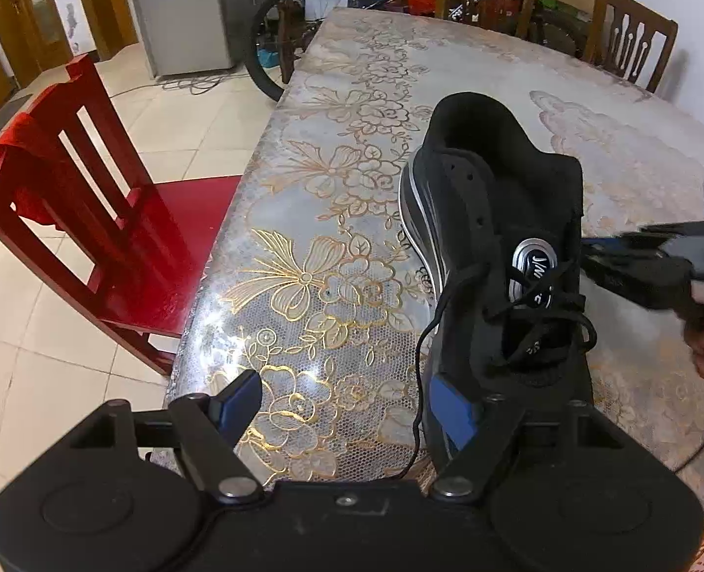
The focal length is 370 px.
Distance of pixel 371,191 from the lens? Answer: 312 millimeters
Distance of the red chair near 90,230 from the lens? Answer: 563 millimeters
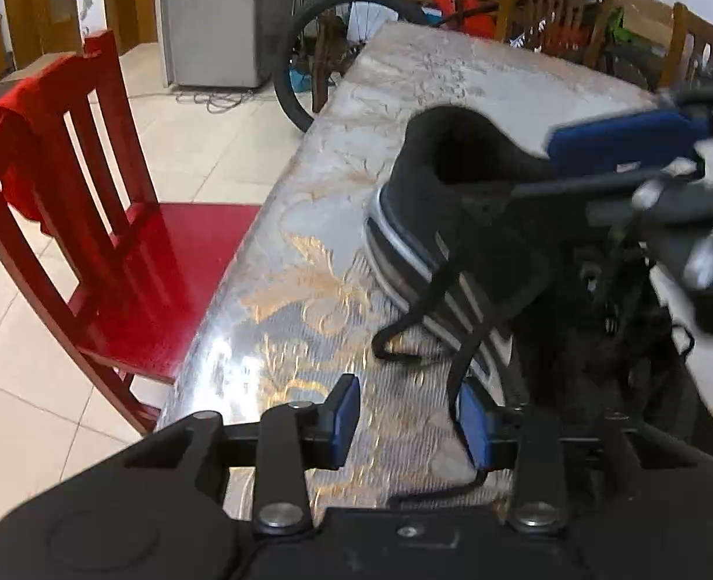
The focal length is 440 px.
Distance of the floral table near 304,304 from the lens? Answer: 266 millimeters
Distance of pixel 429,415 from the lens? Answer: 223 millimeters
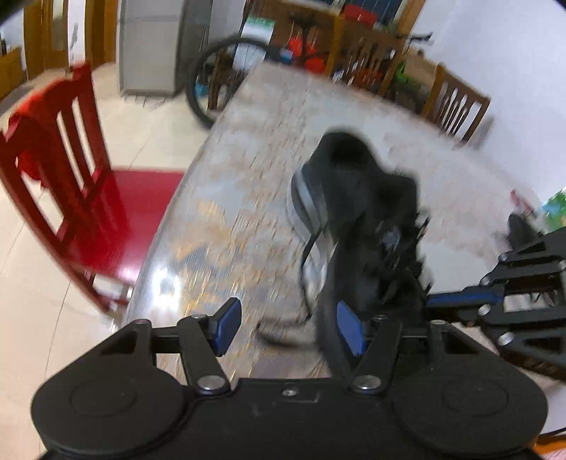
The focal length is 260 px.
Distance of the black sneaker near 354,212 from the lens? Answer: 207 millimeters
Distance of the red chair near 88,212 from the lens? Answer: 589 millimeters
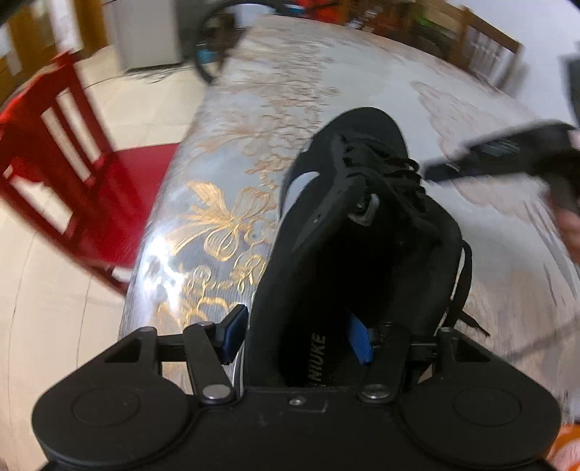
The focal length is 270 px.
Distance of the table near 254,108 from the lens? Answer: 297 millimeters
Distance of pixel 240,298 from the lens? Answer: 201 millimeters
